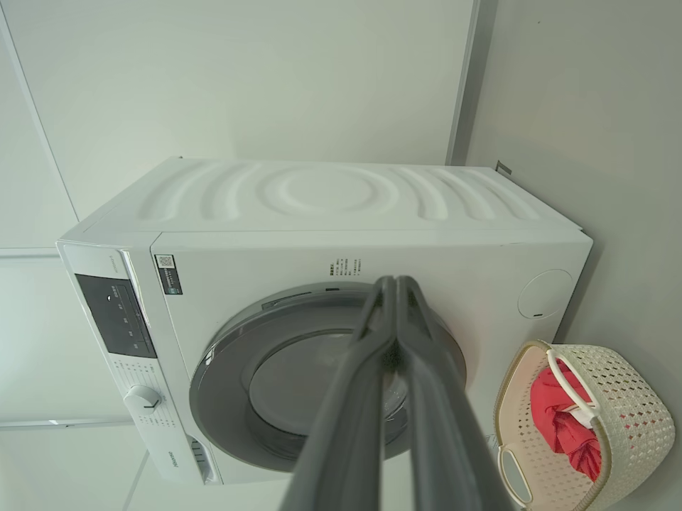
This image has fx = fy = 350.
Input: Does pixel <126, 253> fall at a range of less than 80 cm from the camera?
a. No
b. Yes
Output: b
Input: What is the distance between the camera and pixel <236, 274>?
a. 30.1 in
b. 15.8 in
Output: b
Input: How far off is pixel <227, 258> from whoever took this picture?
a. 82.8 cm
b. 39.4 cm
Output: b
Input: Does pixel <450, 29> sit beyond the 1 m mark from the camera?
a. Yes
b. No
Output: b
